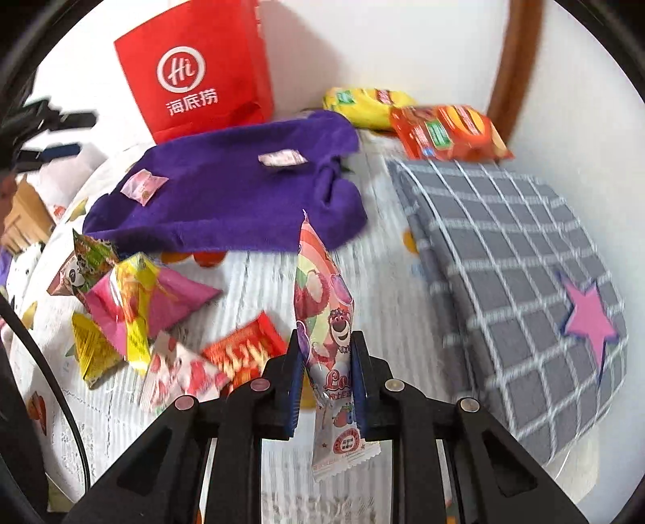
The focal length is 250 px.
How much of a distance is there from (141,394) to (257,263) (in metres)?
0.158

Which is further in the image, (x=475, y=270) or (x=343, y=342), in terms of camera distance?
(x=475, y=270)

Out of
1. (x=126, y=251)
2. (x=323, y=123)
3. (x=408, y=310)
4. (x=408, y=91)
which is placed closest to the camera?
(x=408, y=310)

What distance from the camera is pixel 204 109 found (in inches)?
11.86

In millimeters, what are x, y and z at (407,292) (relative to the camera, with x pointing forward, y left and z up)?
(193, -65, -14)

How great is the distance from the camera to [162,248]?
0.214 meters

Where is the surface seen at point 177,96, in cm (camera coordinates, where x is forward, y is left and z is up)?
(26.7, 24.2, 28.9)

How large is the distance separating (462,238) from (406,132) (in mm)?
193

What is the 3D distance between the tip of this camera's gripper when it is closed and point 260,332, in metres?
0.061

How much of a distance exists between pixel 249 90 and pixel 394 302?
14.33 inches

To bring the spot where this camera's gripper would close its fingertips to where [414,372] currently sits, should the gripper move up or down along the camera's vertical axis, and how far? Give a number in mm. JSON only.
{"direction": "down", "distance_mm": 32}

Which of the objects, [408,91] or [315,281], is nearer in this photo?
[315,281]

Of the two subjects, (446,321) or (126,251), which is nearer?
(446,321)

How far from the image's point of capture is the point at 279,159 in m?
0.261

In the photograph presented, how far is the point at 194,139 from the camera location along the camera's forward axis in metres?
0.309

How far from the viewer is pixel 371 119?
336mm

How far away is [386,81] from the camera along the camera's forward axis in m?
0.368

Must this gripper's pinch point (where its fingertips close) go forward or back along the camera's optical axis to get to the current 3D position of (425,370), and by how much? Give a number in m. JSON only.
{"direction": "forward", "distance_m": 0.029}

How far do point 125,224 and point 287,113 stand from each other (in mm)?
356

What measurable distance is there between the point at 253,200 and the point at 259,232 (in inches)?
3.08

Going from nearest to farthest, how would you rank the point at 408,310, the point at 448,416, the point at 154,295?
the point at 448,416 < the point at 154,295 < the point at 408,310

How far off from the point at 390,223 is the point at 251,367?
177 mm

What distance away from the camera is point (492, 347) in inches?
5.20

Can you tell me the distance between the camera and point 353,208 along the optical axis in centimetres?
20.3

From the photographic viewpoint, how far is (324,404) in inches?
3.84

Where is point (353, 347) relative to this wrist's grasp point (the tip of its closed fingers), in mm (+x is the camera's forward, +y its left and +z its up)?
(-25, -10, 5)

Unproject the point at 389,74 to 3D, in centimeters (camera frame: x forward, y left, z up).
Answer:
(35.4, -12.0, 38.9)
